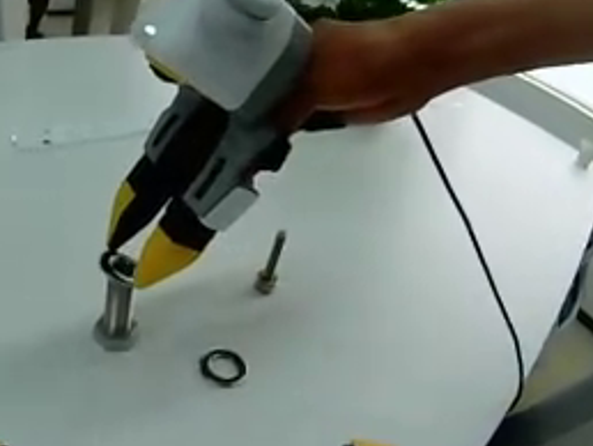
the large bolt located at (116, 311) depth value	32 centimeters
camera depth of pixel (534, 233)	81 centimeters
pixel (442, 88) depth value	28 centimeters
